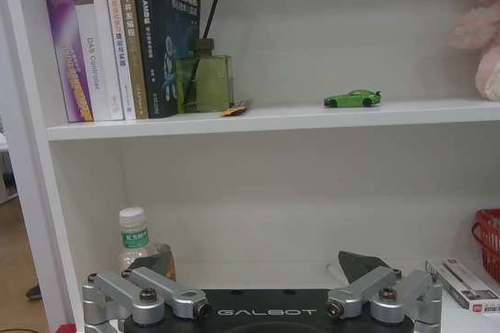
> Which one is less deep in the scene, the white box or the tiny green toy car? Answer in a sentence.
That's the tiny green toy car.
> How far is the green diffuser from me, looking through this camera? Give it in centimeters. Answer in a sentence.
It's about 58.1 cm away.
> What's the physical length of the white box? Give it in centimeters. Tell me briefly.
14.2 cm or so.
